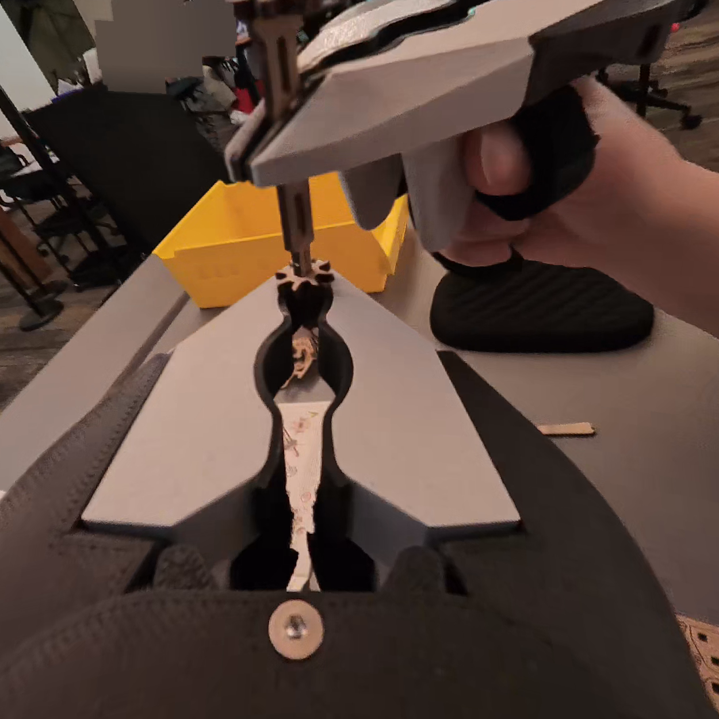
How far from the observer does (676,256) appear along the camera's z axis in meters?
0.192

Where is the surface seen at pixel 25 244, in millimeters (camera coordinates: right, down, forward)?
(-2106, -728, 2638)

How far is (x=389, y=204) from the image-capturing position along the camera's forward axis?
0.506 feet

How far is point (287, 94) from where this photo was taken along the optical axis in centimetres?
8.5

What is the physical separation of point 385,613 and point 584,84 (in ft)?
0.559

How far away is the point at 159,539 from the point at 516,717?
0.149 ft

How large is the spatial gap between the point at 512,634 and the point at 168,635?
37 millimetres

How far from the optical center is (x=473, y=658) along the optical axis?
0.053 m

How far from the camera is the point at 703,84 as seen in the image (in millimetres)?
2326

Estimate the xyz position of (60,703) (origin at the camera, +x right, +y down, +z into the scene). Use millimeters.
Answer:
(-29, 33, 47)

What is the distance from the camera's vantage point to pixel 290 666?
5.1 cm

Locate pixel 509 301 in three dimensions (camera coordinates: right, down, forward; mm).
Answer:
(139, -59, 453)

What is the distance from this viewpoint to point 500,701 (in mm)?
51

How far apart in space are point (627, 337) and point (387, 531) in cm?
39.4

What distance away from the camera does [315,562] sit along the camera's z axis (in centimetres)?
33.8

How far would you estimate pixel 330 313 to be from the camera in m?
0.110
